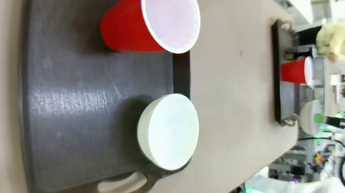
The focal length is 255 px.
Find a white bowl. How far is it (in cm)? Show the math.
Position in the image: (168, 131)
Edge pixels: (168, 94), (168, 170)
Span in the image = 170 - 94 = 76 px
Physical span: about 11.4 cm
Depth = focal length * physical span / span in the image = 255 * 11.4 / 76 = 38.2 cm
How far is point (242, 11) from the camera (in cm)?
67.6
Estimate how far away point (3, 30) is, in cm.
22.6
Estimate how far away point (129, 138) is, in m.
0.404
